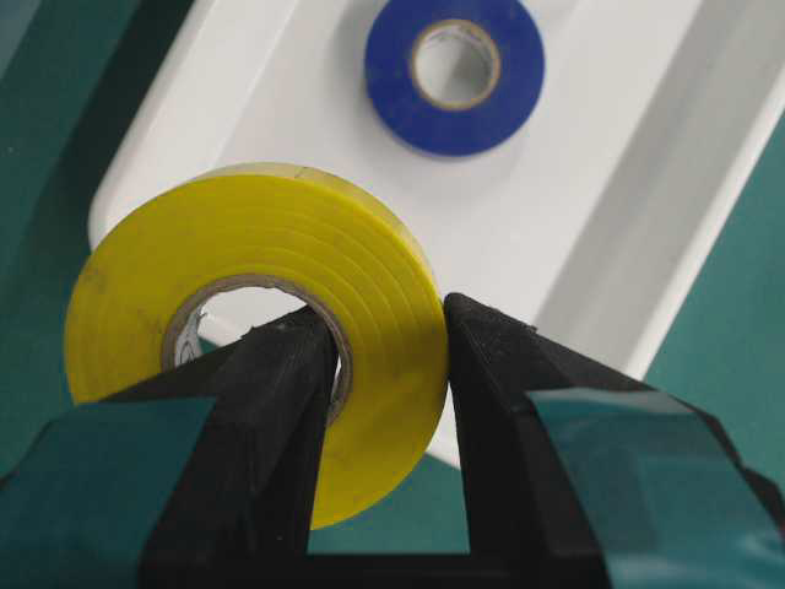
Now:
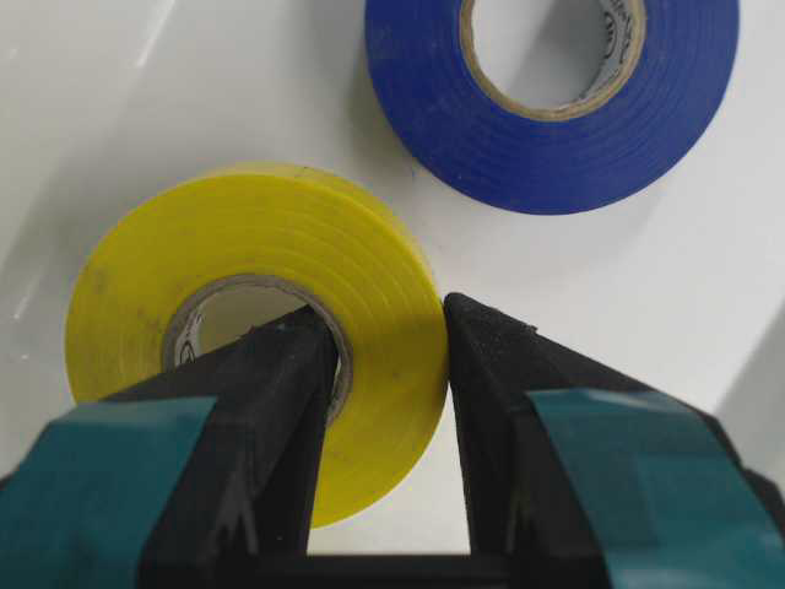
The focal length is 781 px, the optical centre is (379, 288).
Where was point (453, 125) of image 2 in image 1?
[409, 112]
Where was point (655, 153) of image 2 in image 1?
[509, 124]
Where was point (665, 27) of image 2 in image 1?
[509, 63]
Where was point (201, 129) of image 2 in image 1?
[281, 122]
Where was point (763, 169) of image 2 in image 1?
[575, 139]
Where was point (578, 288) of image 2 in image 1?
[481, 204]
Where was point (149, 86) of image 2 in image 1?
[254, 101]
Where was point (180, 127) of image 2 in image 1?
[270, 121]
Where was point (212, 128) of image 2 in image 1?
[286, 122]
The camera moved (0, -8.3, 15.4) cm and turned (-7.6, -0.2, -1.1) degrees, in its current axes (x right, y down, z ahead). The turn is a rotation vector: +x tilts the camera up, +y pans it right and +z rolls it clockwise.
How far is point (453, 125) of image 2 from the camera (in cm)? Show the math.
Same point in image 1: (409, 112)
Lens distortion: small
With the camera's turn undone = (409, 112) rotated by (7.6, 0.2, 1.1) degrees = (418, 0)
Disparity in y = 0 - 125 = -125 px
Pixels from centre = 0 - 288 = -288 px
Depth = (focal length · move down - pixels from centre · move ahead) / disparity = (781 · (-8.3) - (-288) · 15.4) / (-125) = (-6482.3 - (-4435.2)) / (-125) = -2047.1 / (-125) = 16.4 cm
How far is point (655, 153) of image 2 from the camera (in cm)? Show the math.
Same point in image 1: (509, 124)
Lens distortion: small
With the camera's turn undone = (509, 124) rotated by (7.6, 0.2, 1.1) degrees = (521, 15)
Disparity in y = 15 - 153 = -138 px
Pixels from centre = 15 - 288 = -273 px
Depth = (focal length · move down - pixels from centre · move ahead) / disparity = (781 · (-8.3) - (-273) · 15.4) / (-138) = (-6482.3 - (-4204.2)) / (-138) = -2278.1 / (-138) = 16.5 cm
